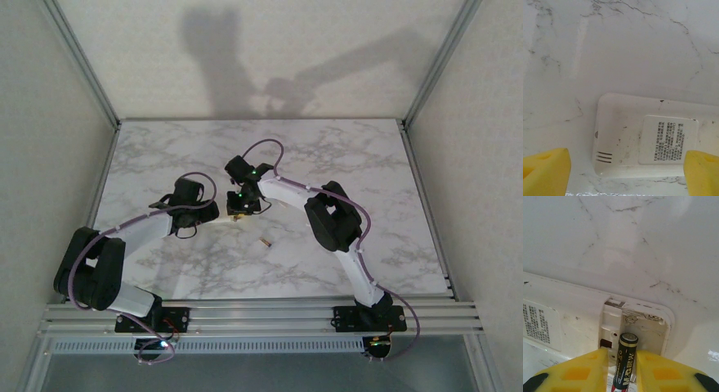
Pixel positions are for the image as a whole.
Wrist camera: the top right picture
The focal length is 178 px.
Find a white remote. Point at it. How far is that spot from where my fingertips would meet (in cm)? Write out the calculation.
Where the fingertips would meet: at (627, 158), depth ≈ 9.5 cm
White remote: at (631, 130), depth ≈ 10.8 cm
Forward = object depth - fingertip depth = 10.8 - 9.5 = 1.3 cm
Right of the fingertips ≈ 0.2 cm
Down from the fingertips ≈ -1.3 cm
Distance = sqrt(forward^2 + right^2 + down^2) = sqrt(1.3^2 + 0.2^2 + (-1.3)^2) = 1.8 cm
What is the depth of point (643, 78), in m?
0.128
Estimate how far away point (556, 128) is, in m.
0.113
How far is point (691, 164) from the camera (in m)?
0.086
